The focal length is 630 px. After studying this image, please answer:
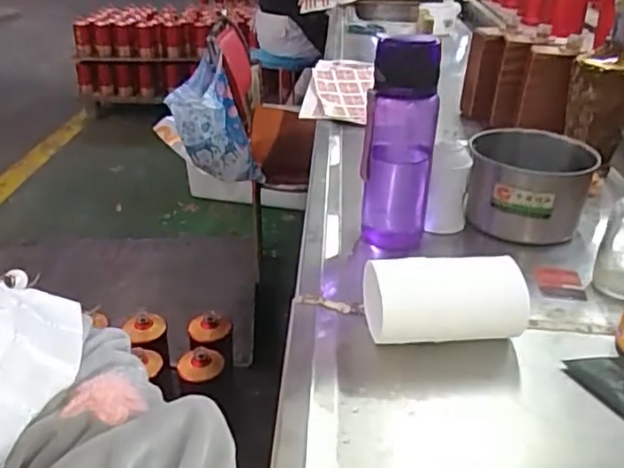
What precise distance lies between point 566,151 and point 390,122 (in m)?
0.234

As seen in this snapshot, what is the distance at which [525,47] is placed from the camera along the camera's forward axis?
997 mm

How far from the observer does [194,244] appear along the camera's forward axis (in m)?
1.898

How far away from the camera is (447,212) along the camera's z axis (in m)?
0.745

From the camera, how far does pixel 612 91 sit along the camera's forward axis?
858 mm

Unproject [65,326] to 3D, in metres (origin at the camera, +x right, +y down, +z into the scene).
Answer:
(-0.121, 0.046, 0.301)

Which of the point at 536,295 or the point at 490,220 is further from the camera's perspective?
the point at 490,220

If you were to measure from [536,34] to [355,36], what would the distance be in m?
0.969

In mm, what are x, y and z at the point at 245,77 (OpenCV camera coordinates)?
(-188, -442, 1737)

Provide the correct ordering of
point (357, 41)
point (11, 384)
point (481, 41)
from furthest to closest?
point (357, 41)
point (481, 41)
point (11, 384)

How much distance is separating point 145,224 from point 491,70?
64.34 inches

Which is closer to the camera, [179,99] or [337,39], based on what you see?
[179,99]

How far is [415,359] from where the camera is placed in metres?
0.563

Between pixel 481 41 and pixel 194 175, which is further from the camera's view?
pixel 194 175

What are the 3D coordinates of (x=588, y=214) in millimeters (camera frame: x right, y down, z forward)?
(348, -26, 825)

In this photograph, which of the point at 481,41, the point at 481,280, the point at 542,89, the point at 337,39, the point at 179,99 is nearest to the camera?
the point at 481,280

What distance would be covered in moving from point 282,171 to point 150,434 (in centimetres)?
125.2

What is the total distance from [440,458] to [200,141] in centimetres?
95.4

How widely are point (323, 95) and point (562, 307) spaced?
665mm

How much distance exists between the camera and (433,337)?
1.853 feet

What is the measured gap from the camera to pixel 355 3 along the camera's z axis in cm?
234.5

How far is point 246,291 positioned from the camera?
5.945 ft

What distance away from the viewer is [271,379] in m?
1.398
